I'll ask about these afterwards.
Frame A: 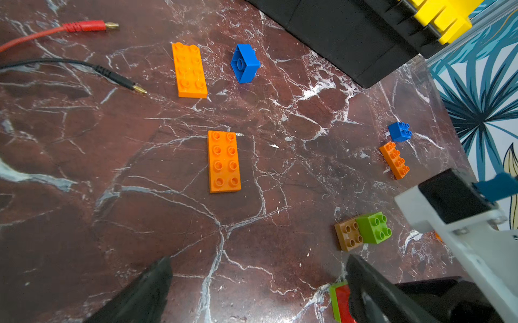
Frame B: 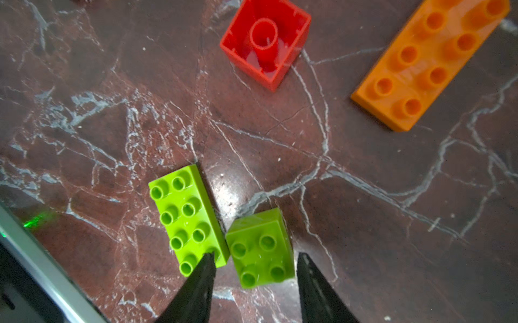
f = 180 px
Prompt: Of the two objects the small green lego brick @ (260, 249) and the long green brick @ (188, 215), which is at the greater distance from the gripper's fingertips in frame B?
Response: the long green brick

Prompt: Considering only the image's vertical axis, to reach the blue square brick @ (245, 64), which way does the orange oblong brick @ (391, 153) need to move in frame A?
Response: up

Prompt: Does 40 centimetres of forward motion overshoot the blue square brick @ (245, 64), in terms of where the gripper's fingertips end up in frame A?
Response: yes

